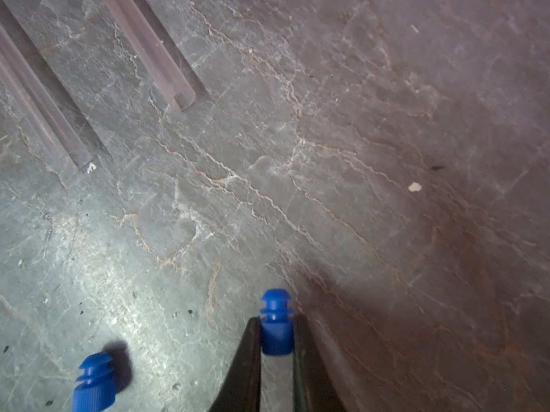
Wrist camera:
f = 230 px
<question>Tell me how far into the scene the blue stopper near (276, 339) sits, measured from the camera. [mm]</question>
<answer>about 86 mm</answer>
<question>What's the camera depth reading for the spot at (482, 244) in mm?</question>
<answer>about 132 mm</answer>
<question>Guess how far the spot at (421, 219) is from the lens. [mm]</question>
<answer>about 133 mm</answer>
